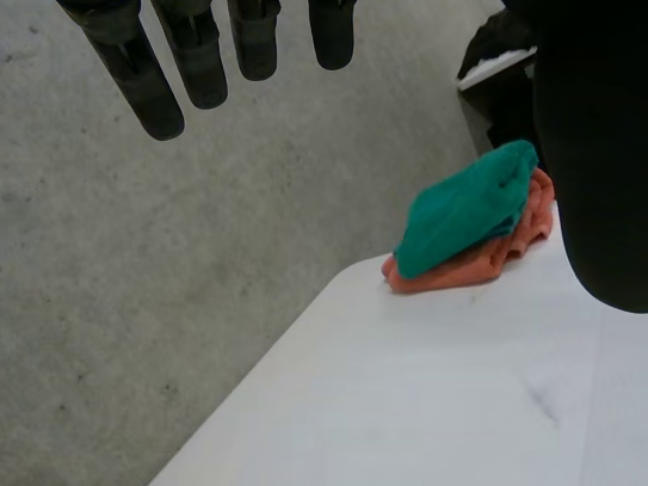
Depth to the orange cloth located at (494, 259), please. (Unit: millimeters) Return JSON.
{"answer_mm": 575}

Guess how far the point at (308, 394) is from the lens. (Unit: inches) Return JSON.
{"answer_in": 23.4}

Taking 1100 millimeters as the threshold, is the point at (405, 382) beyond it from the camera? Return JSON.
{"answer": false}

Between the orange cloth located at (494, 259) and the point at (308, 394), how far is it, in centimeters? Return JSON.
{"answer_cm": 28.9}

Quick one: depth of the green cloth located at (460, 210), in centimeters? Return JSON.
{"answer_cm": 57.1}

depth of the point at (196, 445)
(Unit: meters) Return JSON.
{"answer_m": 0.650}

